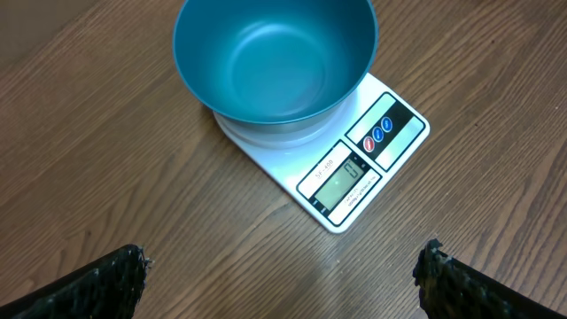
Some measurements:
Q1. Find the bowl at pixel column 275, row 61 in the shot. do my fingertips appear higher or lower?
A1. lower

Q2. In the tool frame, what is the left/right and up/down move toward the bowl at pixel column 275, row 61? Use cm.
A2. left 0.9 cm and up 3.3 cm

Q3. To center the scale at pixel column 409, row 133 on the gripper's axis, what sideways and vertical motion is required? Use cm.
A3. right 12.6 cm and down 3.1 cm

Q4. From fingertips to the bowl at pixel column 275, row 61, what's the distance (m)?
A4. 0.243 m

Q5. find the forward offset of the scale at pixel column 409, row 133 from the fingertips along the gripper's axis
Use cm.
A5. 20.2 cm

